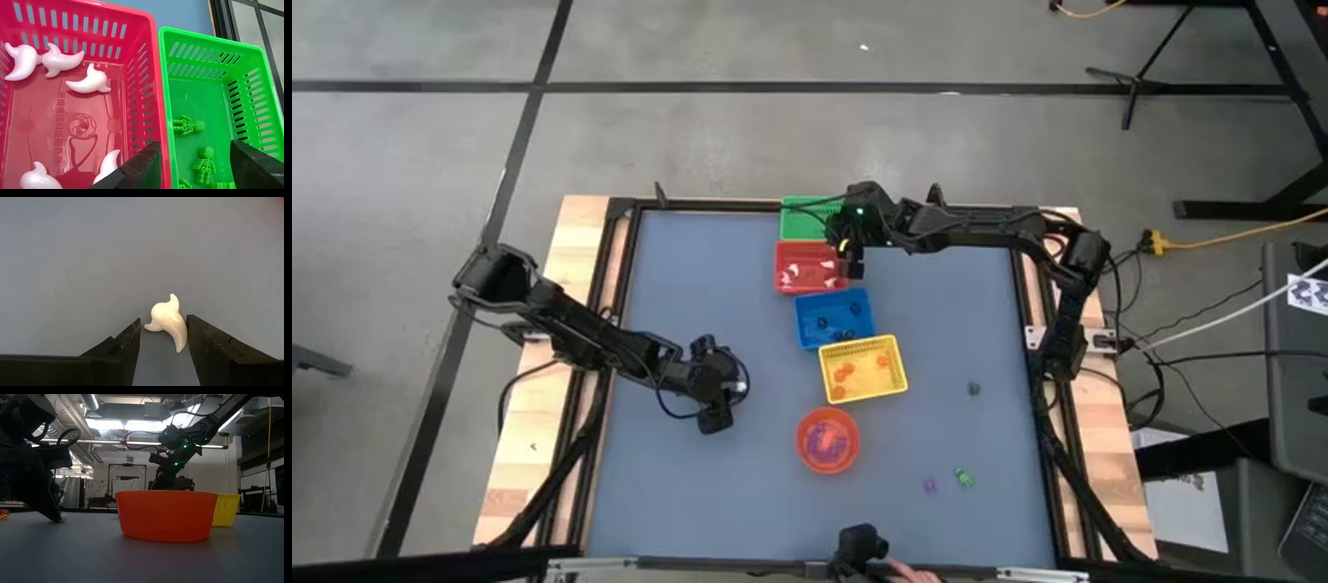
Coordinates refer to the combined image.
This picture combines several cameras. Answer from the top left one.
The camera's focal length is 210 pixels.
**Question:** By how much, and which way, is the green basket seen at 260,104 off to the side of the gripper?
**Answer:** Right by 7.4cm.

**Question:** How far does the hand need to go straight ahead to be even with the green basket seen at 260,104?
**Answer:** 10.1cm.

